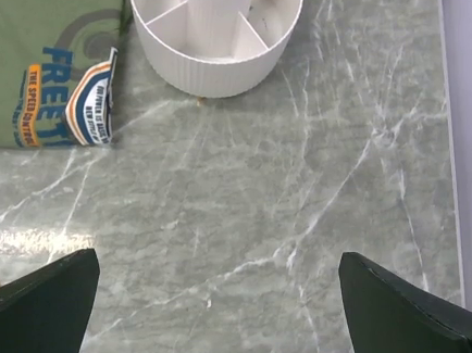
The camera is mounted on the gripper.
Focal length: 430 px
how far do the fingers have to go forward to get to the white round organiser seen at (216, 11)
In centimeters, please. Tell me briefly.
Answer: 26.9 cm forward.
